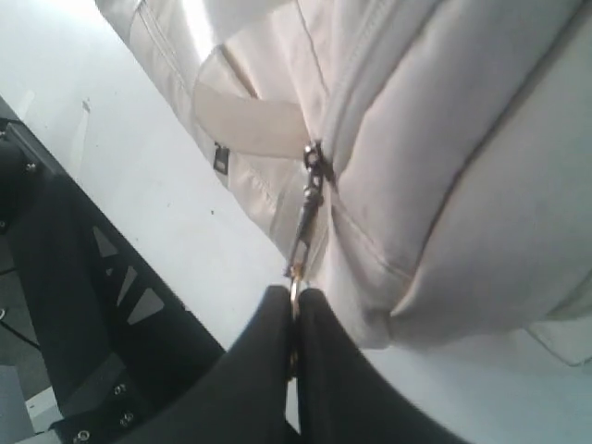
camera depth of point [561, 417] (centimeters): 24.4
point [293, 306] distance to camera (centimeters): 10.5
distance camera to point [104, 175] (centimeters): 45.3
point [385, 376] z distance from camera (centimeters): 29.3
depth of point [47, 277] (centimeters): 47.7
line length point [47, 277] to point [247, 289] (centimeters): 25.3
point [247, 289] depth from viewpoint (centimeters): 35.3
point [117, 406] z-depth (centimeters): 38.5
